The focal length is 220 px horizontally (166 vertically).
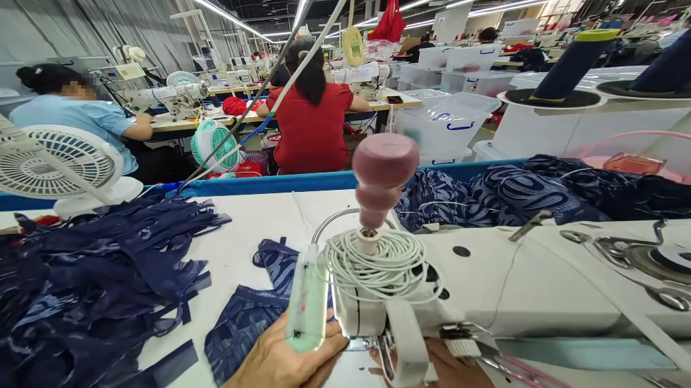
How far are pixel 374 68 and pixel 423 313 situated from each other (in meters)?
1.45

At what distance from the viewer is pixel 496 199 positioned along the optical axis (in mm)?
425

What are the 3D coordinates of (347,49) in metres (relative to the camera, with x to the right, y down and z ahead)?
(0.004, -0.259, 0.274)

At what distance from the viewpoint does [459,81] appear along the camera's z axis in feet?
9.81

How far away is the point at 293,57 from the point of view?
2.582 feet

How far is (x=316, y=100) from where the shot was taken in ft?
2.74

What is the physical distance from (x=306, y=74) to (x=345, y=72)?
0.51 metres

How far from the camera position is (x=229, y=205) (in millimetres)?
497

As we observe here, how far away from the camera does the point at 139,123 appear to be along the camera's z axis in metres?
0.85

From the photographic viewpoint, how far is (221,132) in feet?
3.32

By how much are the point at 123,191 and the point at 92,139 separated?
0.603ft

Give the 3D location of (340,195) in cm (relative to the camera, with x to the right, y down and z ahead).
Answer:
(-1.5, 0.4, 56.0)

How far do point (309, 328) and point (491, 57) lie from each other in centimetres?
389.1

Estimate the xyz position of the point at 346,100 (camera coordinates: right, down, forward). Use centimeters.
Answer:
(0.4, -54.0, 91.5)

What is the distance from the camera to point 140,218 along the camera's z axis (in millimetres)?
399

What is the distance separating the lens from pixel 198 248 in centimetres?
39.6

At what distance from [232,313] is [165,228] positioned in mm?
254

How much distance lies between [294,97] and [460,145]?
124.8 cm

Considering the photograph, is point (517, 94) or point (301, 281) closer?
point (301, 281)
